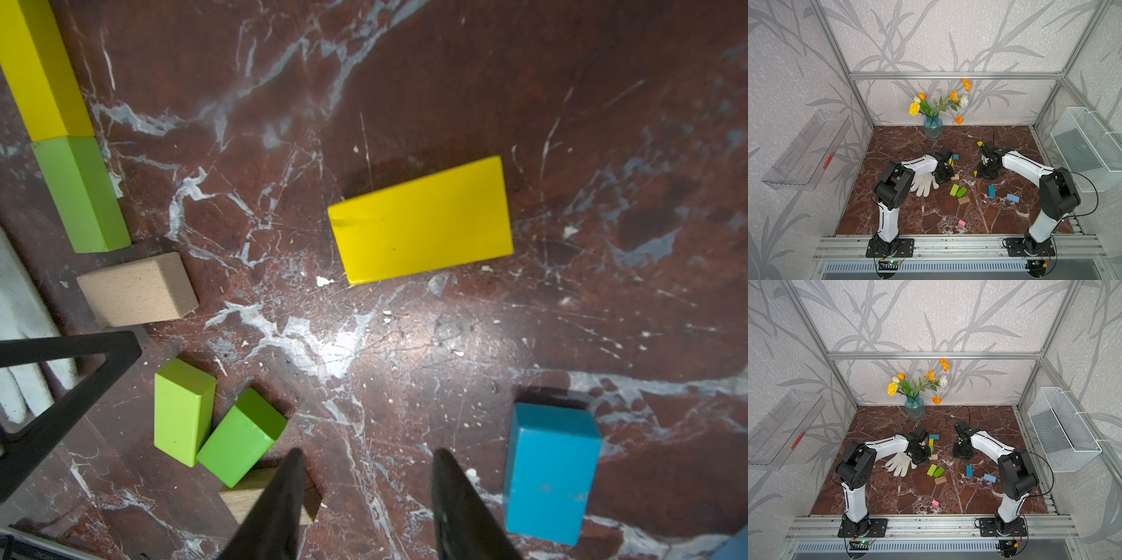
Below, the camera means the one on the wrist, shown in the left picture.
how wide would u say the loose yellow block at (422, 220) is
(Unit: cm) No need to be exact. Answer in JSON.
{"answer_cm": 3}
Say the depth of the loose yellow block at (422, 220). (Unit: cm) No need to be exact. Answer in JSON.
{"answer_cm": 11}
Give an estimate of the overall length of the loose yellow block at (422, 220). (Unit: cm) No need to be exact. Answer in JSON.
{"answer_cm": 6}
